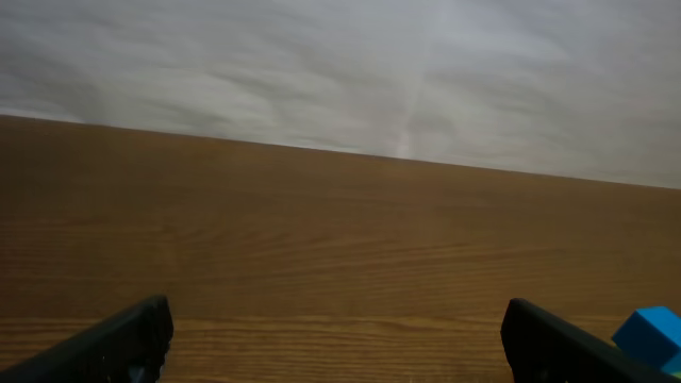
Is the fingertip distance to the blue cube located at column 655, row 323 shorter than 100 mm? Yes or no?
No

